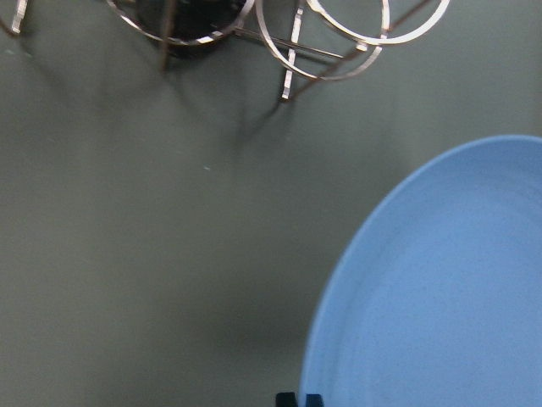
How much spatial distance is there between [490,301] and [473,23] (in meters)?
0.269

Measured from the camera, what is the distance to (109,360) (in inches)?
10.41

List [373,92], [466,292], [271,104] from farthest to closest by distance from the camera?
1. [373,92]
2. [271,104]
3. [466,292]

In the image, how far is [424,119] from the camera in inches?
13.18

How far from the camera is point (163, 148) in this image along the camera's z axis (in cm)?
27.3

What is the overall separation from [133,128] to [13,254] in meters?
0.110

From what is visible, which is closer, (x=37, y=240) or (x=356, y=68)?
(x=37, y=240)

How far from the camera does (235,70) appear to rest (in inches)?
11.33

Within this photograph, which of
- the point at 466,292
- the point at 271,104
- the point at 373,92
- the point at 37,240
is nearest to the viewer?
the point at 466,292

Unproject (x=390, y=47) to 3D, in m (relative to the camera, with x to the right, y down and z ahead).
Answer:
(0.099, -0.131, 0.325)

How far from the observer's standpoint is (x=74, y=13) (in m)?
0.256

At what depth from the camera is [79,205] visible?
258 mm

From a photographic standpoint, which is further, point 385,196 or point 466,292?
point 385,196

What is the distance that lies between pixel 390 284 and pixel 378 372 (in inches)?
1.63

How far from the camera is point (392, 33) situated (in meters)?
0.325

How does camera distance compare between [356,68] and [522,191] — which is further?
[356,68]

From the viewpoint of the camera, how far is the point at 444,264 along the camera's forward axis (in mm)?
192

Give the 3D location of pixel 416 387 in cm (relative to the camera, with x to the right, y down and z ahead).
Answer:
(6.9, 8.6, 18.7)

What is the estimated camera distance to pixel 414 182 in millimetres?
182

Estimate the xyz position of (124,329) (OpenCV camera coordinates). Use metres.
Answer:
(-0.099, 0.084, 0.267)

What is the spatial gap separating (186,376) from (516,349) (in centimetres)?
20.7

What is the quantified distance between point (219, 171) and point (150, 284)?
92mm

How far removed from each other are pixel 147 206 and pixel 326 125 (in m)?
0.148
